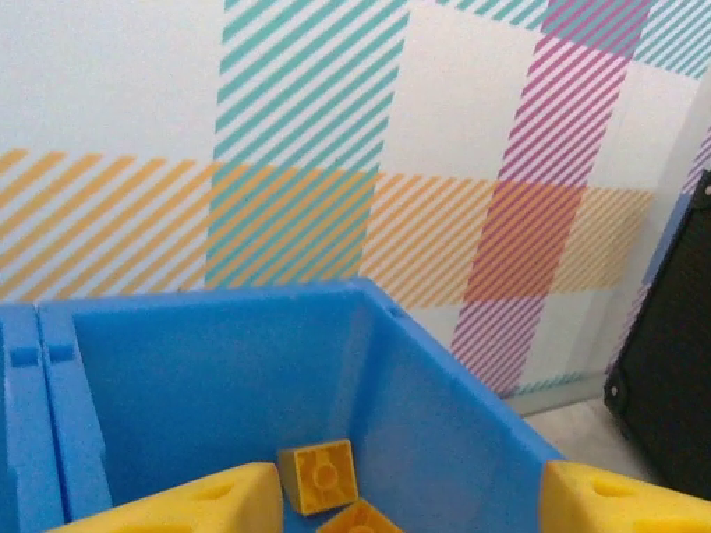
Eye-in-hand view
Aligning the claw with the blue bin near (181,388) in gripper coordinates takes 10.1 cm to the left and 7.7 cm down.
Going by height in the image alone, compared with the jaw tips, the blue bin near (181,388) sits higher.
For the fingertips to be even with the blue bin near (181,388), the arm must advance 13.3 cm.
